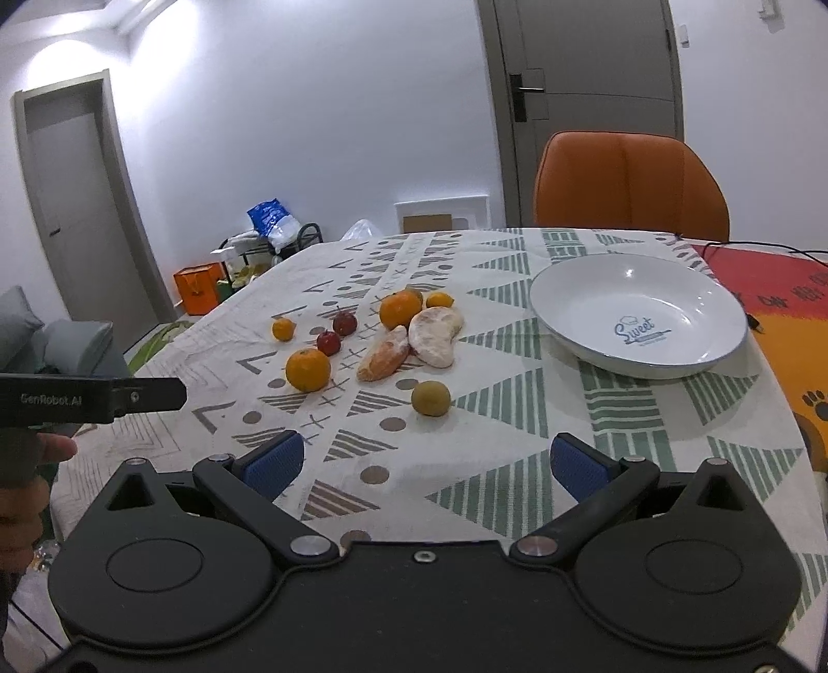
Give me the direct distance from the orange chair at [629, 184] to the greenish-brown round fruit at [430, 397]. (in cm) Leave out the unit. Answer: 79
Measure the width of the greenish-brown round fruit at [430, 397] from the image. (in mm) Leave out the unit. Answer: 30
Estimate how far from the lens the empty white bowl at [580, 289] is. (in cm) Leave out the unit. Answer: 38
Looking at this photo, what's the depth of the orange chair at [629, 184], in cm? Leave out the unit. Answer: 76
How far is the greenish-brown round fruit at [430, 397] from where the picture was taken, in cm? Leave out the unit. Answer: 27
